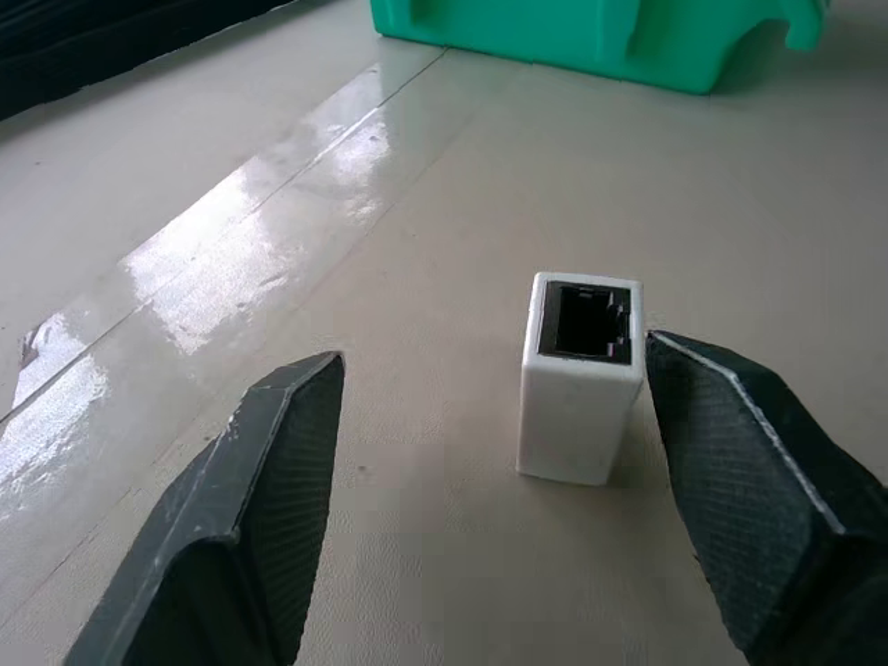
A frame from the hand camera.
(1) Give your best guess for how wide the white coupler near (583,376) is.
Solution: About 0.017 m across.
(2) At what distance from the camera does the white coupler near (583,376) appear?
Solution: The depth is 0.079 m.
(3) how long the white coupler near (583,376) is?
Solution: Approximately 0.038 m.
